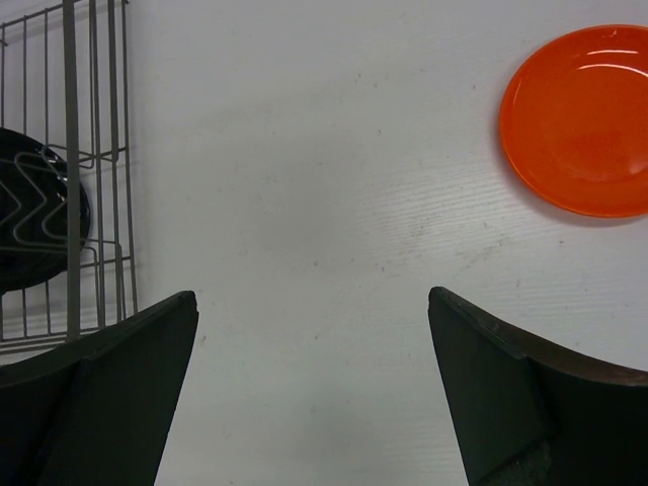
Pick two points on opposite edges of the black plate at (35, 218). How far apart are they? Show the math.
Actual span ≈ 13.1 cm
Edge pixels: (33, 140), (33, 285)
Span in the image = 285 − 140 = 145 px
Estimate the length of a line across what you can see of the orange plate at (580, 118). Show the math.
Actual span ≈ 14.2 cm
Edge pixels: (573, 32), (573, 212)
Span in the image = 212 − 32 = 180 px
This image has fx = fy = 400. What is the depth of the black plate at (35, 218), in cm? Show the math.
Depth = focal length × actual span ÷ span in the image = 400 × 13.1 ÷ 145 = 36.1 cm
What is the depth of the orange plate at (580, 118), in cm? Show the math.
Depth = focal length × actual span ÷ span in the image = 400 × 14.2 ÷ 180 = 31.6 cm
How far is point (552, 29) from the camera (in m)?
0.327
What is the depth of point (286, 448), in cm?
33.5
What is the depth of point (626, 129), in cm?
29.9
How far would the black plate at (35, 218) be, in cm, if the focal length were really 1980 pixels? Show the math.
Depth = focal length × actual span ÷ span in the image = 1980 × 13.1 ÷ 145 = 178.9 cm
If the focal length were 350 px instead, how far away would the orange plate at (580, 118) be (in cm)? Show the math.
Depth = focal length × actual span ÷ span in the image = 350 × 14.2 ÷ 180 = 27.6 cm
